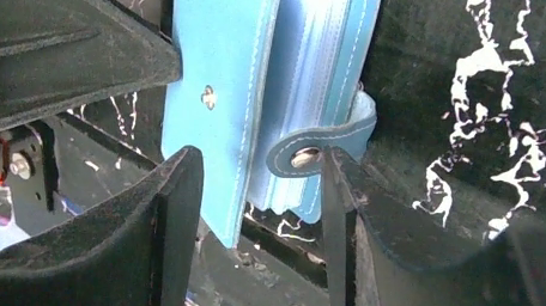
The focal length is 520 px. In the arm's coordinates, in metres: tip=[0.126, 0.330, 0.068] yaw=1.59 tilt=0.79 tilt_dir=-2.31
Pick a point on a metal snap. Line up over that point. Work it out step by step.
Metal snap: pixel (308, 155)
Spot straight below the gripper: (311, 125)
Gap right in the image: about 0.001 m
Gap up in the image: about -0.009 m
Image right, in the arm's axes = (cos(yaw), sin(yaw)) = (cos(1.59), sin(1.59)) = (-0.019, 1.000)
Image up, in the arm's axes = (-sin(yaw), cos(yaw)) = (-1.000, -0.019)
Move = gap right * image right + gap up * image up = 0.001 * (-0.019, 1.000) + (-0.009) * (-1.000, -0.019) = (0.009, 0.001) m
Target = tip + move = (0.126, 0.330) + (0.009, 0.001) = (0.135, 0.331) m
Length of the move = sqrt(0.009^2 + 0.001^2) = 0.009 m
Already lined up (within 0.02 m)? 0.009 < 0.02, so yes
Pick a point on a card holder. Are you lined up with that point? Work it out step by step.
Card holder: pixel (275, 4)
Spot straight below the gripper: (311, 125)
Gap right in the image: about -0.003 m
Gap up in the image: about 0.042 m
Image right, in the arm's axes = (cos(yaw), sin(yaw)) = (cos(1.59), sin(1.59)) = (-0.019, 1.000)
Image up, in the arm's axes = (-sin(yaw), cos(yaw)) = (-1.000, -0.019)
Move = gap right * image right + gap up * image up = -0.003 * (-0.019, 1.000) + 0.042 * (-1.000, -0.019) = (-0.042, -0.004) m
Target = tip + move = (0.126, 0.330) + (-0.042, -0.004) = (0.084, 0.326) m
Length of the move = sqrt((-0.042)^2 + (-0.004)^2) = 0.042 m
Lined up (within 0.02 m)? 0.042 >= 0.02, so no
